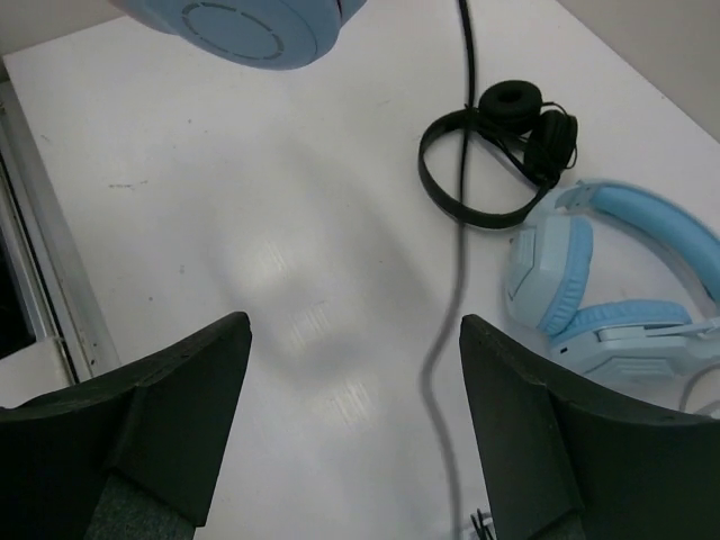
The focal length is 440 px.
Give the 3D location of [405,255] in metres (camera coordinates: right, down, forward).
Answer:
(0.036, -0.011, 0.448)

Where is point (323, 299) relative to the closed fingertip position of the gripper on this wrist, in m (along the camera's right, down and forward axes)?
(-0.039, 0.013, 0.276)

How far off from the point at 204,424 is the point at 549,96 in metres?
0.570

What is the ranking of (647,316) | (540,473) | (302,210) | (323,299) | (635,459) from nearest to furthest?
(635,459), (540,473), (647,316), (323,299), (302,210)

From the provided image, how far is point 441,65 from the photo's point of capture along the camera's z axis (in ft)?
1.844

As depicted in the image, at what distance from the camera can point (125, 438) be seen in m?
0.075

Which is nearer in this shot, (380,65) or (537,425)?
(537,425)

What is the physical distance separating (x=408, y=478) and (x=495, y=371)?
0.297 meters

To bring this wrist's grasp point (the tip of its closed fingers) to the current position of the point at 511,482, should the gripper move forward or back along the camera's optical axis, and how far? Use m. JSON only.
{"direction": "back", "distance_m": 0.054}

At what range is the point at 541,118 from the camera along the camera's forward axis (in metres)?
0.463

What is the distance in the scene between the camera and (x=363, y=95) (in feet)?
1.758

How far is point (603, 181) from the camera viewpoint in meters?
0.441

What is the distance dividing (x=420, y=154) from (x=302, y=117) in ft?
0.491

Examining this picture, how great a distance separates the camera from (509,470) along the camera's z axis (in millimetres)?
97

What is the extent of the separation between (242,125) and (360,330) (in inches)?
11.03

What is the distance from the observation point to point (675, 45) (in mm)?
518

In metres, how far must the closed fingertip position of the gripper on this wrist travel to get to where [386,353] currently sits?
0.264

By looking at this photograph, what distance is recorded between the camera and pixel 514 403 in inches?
3.66

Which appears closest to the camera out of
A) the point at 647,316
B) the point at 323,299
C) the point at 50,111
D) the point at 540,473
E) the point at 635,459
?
the point at 635,459

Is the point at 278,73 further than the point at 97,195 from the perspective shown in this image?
Yes

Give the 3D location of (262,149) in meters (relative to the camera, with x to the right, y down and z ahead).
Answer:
(-0.121, -0.133, 0.497)

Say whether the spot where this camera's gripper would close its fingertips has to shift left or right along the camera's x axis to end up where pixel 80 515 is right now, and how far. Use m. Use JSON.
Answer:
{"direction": "left", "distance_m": 0.039}

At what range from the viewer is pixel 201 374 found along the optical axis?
0.353ft

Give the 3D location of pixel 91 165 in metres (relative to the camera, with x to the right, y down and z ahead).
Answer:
(-0.306, -0.111, 0.481)

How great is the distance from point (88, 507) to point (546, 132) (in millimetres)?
474

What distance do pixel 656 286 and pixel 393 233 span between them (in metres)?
0.271

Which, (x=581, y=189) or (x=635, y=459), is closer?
(x=635, y=459)
